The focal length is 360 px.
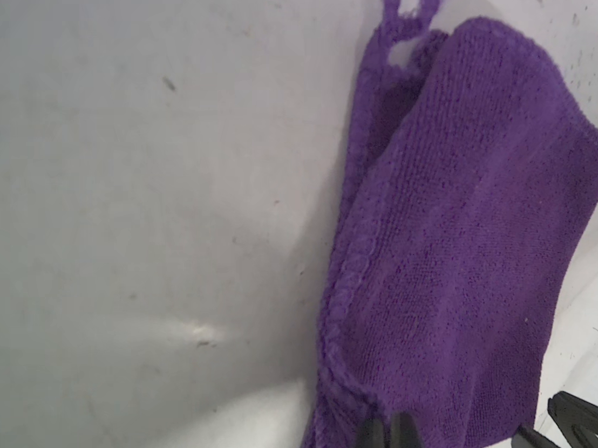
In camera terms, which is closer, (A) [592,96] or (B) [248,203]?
(B) [248,203]

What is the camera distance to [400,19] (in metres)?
0.089

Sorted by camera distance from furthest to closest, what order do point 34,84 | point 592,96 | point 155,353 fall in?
1. point 592,96
2. point 155,353
3. point 34,84

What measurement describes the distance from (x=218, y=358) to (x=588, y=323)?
0.306 metres

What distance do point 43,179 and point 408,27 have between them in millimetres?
83

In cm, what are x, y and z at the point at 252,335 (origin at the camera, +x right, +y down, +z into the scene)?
(-1.1, 2.7, 9.8)

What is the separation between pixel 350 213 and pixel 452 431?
10.1 centimetres

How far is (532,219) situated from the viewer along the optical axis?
0.134 metres

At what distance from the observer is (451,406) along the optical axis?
133mm

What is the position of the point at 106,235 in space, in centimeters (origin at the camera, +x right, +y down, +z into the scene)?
(-3.4, 0.2, 7.5)

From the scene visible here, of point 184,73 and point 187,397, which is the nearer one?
point 184,73

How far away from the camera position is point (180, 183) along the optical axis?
78 millimetres

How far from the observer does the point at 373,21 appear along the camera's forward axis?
8.8cm

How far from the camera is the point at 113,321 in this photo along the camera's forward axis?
0.080 meters

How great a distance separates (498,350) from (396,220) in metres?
0.092

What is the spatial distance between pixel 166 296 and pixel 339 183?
0.048 metres

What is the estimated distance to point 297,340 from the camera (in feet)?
0.348

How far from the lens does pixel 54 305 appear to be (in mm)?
74

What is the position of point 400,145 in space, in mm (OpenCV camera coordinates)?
(27, -19, 92)

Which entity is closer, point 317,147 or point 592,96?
point 317,147

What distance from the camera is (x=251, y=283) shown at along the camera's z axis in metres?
0.093

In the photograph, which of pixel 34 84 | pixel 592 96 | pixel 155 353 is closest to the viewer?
pixel 34 84

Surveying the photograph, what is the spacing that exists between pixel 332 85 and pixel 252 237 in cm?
3.9
